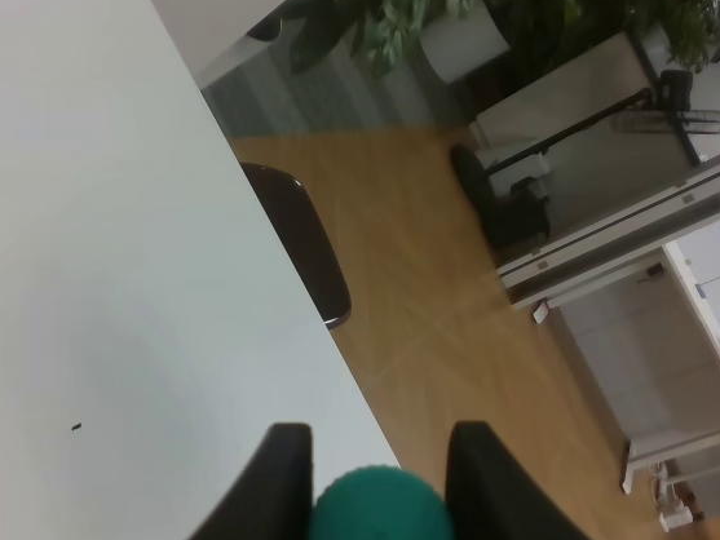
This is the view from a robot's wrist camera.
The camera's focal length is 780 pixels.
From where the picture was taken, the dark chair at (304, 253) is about 121cm away.
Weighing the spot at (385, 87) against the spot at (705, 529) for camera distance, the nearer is the spot at (385, 87).
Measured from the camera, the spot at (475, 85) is 426cm away.
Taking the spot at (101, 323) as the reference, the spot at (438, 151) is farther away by 316cm.
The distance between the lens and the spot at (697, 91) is 379cm.
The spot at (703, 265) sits 394cm from the camera.
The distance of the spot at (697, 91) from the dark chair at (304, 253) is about 320cm.
